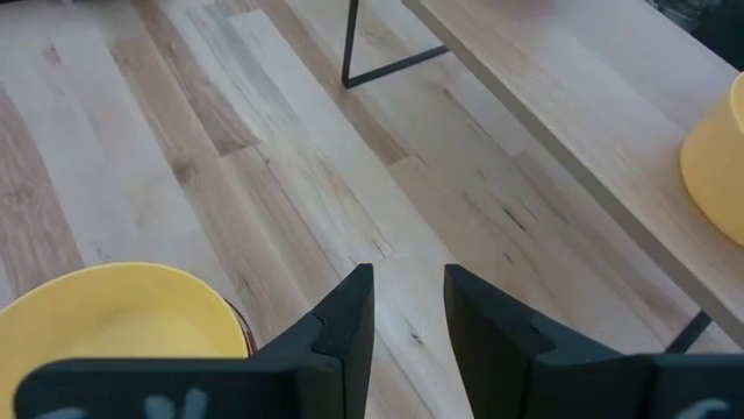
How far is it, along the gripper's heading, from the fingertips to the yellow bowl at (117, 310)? Around 7.6 centimetres.
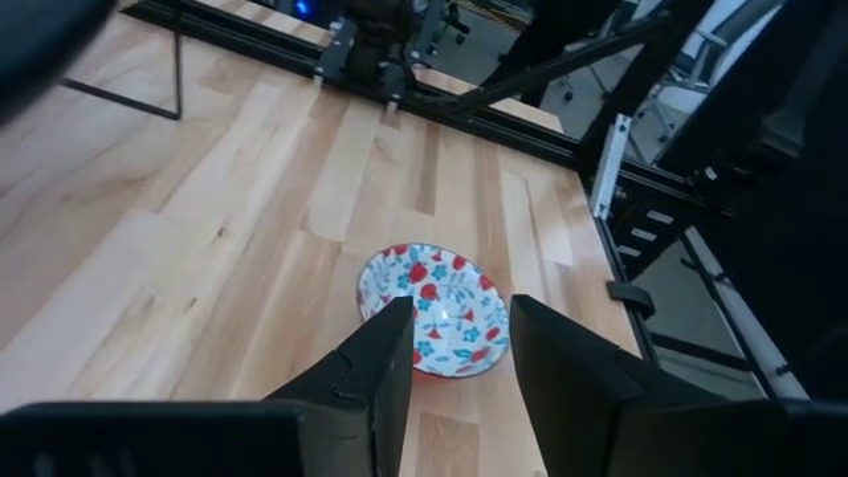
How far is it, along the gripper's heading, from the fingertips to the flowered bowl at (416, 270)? Around 23.8 centimetres.
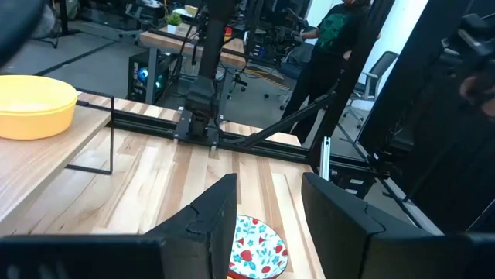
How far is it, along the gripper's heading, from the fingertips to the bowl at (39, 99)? Around 26.8 centimetres.
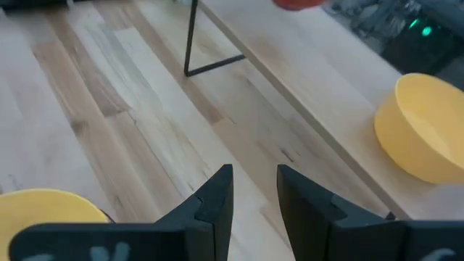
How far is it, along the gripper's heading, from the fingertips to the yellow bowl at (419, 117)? Around 16.2 centimetres.
